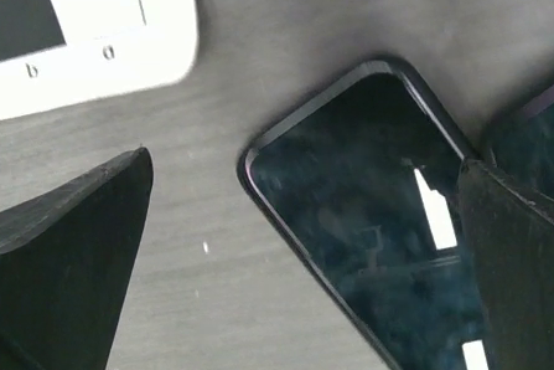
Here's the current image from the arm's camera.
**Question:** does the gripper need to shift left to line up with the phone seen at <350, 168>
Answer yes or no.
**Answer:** no

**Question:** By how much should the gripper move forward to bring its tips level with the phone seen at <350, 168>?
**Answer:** approx. 0.021 m

